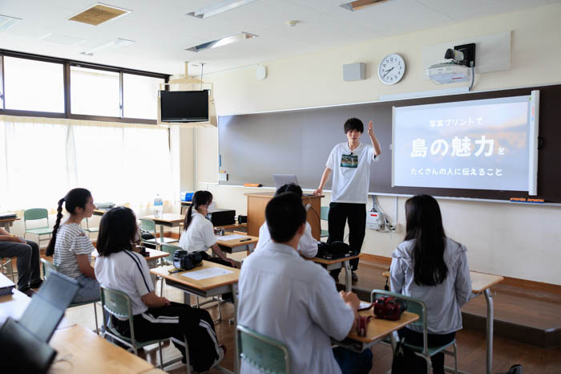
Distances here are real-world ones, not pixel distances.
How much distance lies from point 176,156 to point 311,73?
3355 millimetres

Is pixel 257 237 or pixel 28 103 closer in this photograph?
pixel 257 237

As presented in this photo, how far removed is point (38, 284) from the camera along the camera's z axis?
16.1 ft

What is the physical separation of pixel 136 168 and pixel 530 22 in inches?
258

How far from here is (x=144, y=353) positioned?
3453 mm

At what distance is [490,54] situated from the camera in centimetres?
491

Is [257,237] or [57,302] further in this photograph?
[257,237]

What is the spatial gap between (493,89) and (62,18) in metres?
5.04

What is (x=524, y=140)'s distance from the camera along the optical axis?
470 cm

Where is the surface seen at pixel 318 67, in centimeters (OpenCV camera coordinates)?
(58, -182, 662)

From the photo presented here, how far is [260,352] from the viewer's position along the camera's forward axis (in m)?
1.85

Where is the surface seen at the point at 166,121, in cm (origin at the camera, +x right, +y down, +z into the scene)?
(-199, -114, 760)

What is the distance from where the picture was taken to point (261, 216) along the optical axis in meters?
4.87

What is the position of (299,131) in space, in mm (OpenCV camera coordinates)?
(295, -872, 6840)

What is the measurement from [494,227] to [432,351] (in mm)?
3140

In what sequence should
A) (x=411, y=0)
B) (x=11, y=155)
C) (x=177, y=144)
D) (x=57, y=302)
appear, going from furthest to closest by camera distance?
(x=177, y=144)
(x=11, y=155)
(x=411, y=0)
(x=57, y=302)

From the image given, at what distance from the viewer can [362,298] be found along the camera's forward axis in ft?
15.3

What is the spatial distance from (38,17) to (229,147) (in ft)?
12.1

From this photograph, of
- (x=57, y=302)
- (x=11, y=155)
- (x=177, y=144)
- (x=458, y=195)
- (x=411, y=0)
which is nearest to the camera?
(x=57, y=302)

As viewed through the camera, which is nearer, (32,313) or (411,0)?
(32,313)

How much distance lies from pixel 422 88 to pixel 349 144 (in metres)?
1.44

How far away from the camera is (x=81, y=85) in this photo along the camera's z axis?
7535 mm

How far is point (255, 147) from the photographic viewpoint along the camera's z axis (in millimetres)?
7531
